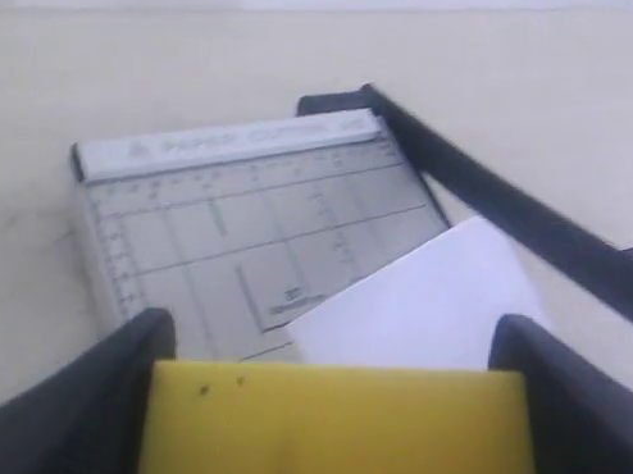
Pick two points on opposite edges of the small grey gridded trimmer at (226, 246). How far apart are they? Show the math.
True size ≈ 18.2 cm
Edge pixels: (87, 263), (444, 221)
Size in pixels = √((444 - 87)² + (263 - 221)²) = 359 px
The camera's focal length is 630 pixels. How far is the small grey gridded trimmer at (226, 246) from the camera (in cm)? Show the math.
Distance = focal length × true size / size in pixels = 630 × 18.2 / 359 = 31.9 cm
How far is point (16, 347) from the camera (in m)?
0.27
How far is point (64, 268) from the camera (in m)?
0.30
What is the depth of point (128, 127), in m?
0.36
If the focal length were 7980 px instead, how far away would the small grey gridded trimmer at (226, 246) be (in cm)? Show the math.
Distance = focal length × true size / size in pixels = 7980 × 18.2 / 359 = 404.6 cm
